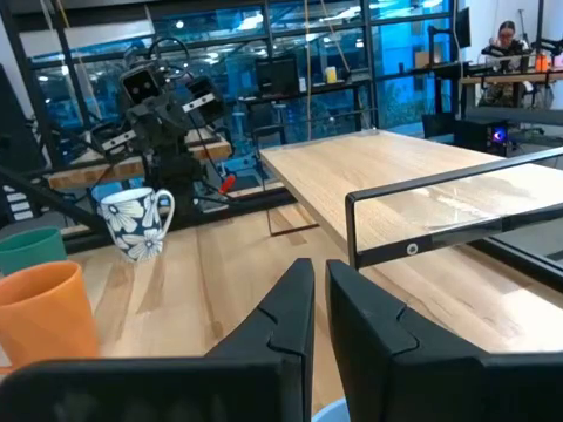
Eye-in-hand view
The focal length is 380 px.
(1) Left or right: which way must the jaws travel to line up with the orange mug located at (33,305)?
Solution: The answer is left.
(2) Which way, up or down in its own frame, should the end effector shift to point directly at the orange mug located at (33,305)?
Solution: Move the gripper down.
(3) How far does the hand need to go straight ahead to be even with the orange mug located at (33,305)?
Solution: 18.6 cm from the fingertips.
